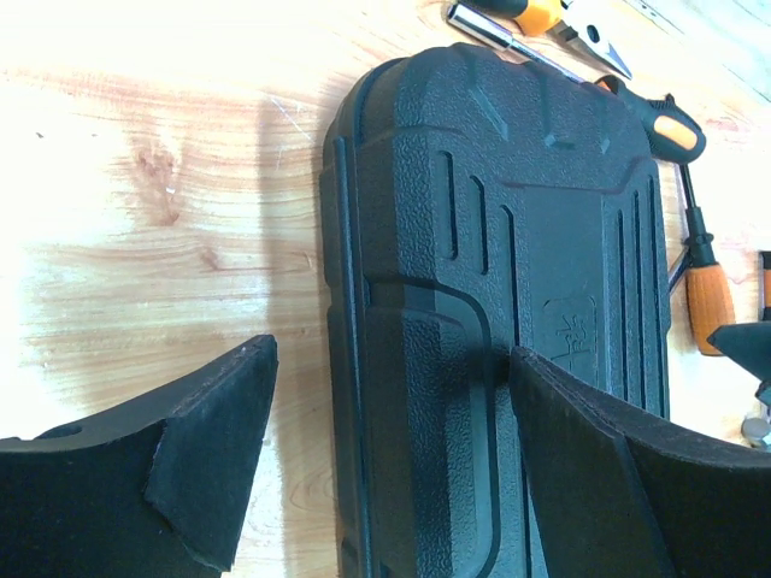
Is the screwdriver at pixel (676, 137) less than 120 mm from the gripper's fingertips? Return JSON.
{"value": false}
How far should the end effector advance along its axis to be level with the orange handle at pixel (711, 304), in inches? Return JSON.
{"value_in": 4.9}
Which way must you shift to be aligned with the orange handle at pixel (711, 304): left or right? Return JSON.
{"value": "right"}
